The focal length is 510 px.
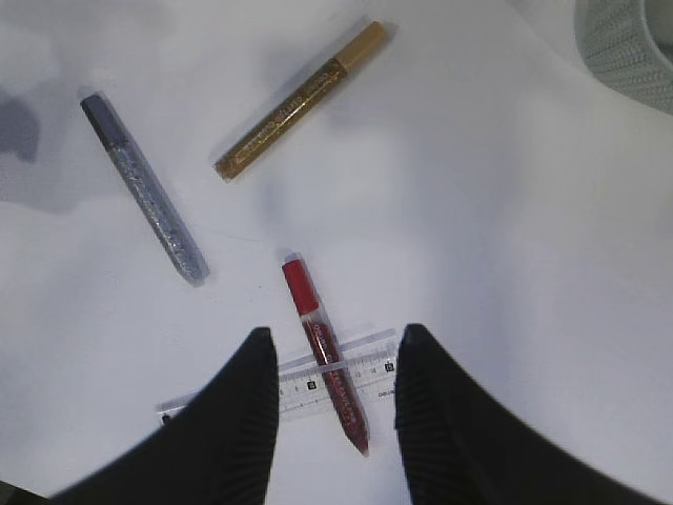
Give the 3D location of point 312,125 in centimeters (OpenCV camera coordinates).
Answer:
(-1.6, -6.6, 31.9)

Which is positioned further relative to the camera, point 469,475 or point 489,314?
point 489,314

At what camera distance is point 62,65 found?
1.057ft

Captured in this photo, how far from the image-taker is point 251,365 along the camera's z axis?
3.79 inches

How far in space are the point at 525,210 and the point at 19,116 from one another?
12.60 inches

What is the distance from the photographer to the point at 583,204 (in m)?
0.316

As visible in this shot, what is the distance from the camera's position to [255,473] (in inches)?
3.65

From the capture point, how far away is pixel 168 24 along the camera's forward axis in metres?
0.317

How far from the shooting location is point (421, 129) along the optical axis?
0.316m

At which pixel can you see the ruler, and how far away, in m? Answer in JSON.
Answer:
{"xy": [373, 370], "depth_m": 0.318}

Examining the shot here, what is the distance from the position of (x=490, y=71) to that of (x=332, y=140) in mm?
103

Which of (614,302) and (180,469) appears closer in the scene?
(180,469)

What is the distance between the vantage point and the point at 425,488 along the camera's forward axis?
0.093 m

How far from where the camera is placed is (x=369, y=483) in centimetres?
34.0

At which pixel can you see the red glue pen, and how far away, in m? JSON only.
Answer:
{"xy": [323, 354], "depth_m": 0.320}

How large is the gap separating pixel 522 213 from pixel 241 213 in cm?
17.4

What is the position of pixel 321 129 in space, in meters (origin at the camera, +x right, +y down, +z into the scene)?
(-0.011, -0.064, 0.320)

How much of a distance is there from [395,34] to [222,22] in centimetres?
10.5
